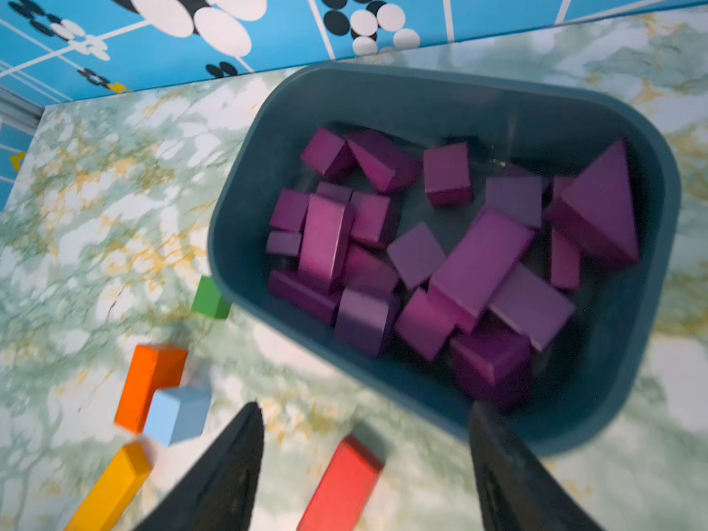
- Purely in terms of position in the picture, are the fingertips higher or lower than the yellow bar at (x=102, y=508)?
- higher
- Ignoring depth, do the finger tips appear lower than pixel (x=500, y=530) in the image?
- no
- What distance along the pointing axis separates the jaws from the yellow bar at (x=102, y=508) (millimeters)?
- 75 mm
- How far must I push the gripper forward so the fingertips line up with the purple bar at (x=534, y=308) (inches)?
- 2.9 in
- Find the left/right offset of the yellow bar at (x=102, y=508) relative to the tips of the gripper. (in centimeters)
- 20.3 cm to the left
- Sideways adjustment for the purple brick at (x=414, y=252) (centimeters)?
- 3.4 cm to the right
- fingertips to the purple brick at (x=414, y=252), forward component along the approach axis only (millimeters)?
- 112 mm
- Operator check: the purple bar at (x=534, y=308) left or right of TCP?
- right
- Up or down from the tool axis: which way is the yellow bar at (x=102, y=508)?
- down
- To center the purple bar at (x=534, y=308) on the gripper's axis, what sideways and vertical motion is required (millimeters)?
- 91 mm to the right, then 20 mm down
